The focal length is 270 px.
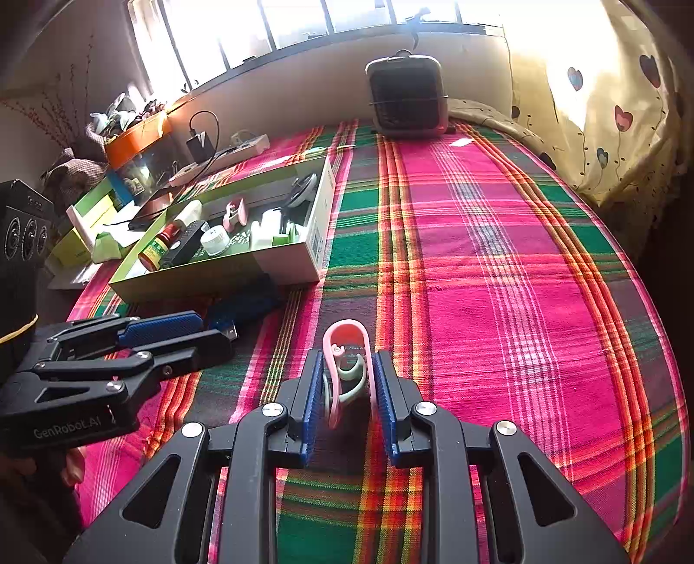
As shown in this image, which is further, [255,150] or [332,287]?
[255,150]

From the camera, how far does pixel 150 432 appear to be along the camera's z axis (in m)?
0.129

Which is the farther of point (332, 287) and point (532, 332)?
point (332, 287)

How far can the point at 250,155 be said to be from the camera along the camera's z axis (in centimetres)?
46.3

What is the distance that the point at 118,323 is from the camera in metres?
0.122

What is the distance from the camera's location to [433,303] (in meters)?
0.152

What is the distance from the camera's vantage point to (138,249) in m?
0.252

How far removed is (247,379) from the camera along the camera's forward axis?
0.146 metres

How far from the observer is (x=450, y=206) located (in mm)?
213

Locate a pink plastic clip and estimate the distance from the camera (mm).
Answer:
(347, 369), 117 mm

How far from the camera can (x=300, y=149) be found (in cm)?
42.0

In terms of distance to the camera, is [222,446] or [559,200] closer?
[222,446]

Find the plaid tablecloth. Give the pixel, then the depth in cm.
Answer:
(498,282), 15.0 cm

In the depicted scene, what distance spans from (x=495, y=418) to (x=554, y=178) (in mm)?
282

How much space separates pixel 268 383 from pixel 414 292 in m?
0.103

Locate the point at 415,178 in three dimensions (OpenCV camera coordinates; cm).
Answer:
(7.4, -11.9, 25.7)

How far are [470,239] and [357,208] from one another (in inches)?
4.24

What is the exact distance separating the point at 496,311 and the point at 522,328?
0.063 feet

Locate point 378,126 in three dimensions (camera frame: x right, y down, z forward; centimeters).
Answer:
(5.2, -25.4, 35.2)
